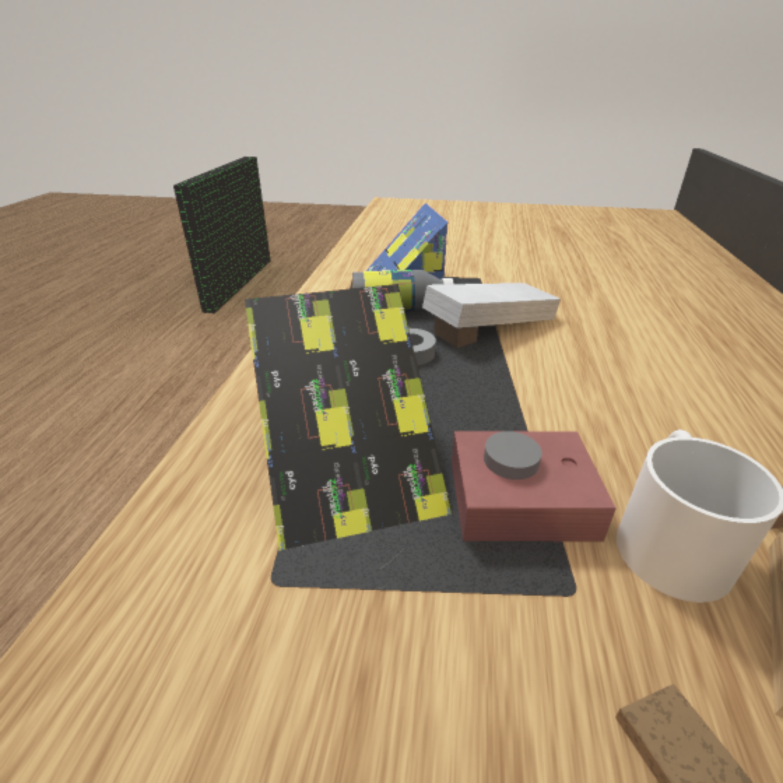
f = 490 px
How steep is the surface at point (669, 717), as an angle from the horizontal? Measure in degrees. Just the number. 0
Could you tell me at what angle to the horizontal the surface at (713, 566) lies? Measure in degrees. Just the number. 90
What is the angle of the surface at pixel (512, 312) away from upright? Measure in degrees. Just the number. 0
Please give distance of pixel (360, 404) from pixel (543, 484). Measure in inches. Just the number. 6
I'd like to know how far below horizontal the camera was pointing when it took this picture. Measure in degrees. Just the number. 34
